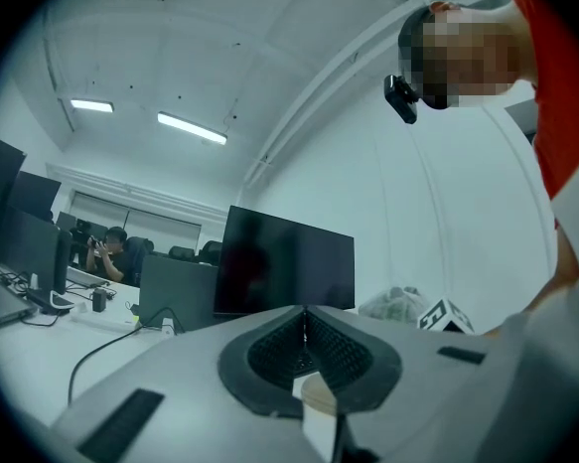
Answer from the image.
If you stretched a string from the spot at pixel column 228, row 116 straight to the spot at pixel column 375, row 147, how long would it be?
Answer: 2571mm
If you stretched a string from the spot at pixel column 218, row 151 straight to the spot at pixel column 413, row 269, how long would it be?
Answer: 3696mm
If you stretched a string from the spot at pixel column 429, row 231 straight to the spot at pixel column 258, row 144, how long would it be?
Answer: 3123mm
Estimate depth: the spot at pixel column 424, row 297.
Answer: 520mm
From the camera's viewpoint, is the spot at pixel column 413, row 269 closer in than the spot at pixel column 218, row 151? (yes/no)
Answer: yes
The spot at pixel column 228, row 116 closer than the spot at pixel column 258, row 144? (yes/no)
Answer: yes
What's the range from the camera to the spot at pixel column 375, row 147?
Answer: 970mm
